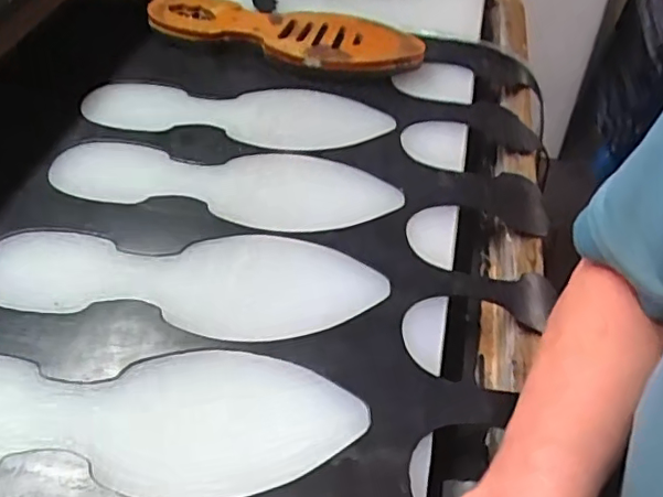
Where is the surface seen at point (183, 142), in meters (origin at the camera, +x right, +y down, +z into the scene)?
(-0.133, -0.095, 0.547)

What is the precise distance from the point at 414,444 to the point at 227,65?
41.2cm

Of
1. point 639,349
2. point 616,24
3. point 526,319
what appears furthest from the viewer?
point 616,24

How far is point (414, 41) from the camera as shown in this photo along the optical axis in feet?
2.109

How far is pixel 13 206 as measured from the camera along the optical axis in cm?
46.0

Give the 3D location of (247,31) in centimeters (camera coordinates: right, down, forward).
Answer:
(-8.7, -22.5, 63.2)

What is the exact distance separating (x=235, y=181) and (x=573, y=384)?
29.9 centimetres

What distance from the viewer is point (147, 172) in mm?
509

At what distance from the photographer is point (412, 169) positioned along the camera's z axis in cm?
54.9

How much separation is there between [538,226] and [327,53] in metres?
0.271

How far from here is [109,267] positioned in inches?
17.35

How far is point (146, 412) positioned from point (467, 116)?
0.416 m

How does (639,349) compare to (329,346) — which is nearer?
(639,349)

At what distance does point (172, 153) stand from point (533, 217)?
34.5 cm

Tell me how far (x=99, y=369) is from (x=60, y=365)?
1.02 inches

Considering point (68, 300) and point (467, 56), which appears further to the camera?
point (467, 56)

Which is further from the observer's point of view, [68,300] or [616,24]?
[616,24]

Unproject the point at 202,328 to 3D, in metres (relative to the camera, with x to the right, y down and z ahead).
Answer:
(-0.088, 0.055, 0.415)

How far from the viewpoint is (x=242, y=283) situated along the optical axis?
0.450 meters

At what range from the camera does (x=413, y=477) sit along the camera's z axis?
359 millimetres

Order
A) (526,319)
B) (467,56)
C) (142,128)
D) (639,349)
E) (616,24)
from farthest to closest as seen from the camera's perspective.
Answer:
1. (616,24)
2. (467,56)
3. (142,128)
4. (526,319)
5. (639,349)

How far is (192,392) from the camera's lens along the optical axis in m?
0.379

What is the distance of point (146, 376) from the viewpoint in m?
0.386
